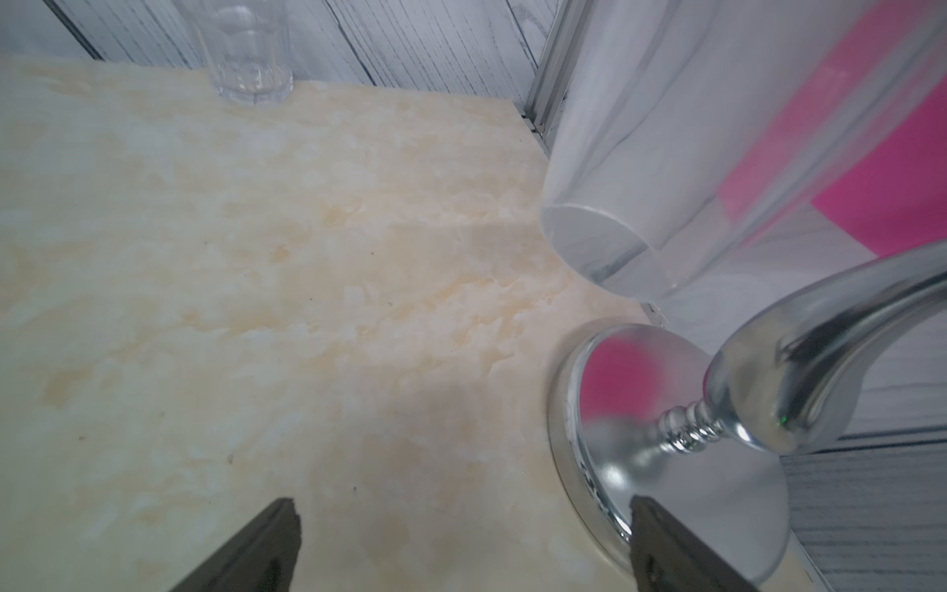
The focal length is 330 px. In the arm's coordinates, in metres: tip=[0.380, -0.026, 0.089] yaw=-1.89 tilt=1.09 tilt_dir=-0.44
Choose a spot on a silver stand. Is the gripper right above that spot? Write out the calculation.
Silver stand: pixel (641, 400)
Spot straight below the gripper: (432, 517)
Offset right in the image ≈ 0.121 m
Offset up in the image ≈ 0.059 m
Image right, in the arm's axes = (cos(yaw), sin(yaw)) = (cos(-1.89), sin(-1.89)) = (-0.314, -0.949)
Image up, in the arm's axes = (-sin(yaw), cos(yaw)) = (0.949, -0.314)
Move = offset right * image right + offset up * image up = 0.121 * (-0.314, -0.949) + 0.059 * (0.949, -0.314) = (0.018, -0.133) m
New position = tip + move = (0.380, -0.026) + (0.018, -0.133) = (0.398, -0.159) m
Length of the move = sqrt(0.018^2 + (-0.133)^2) = 0.134 m
Lined up (within 0.02 m)? 0.134 >= 0.02, so no
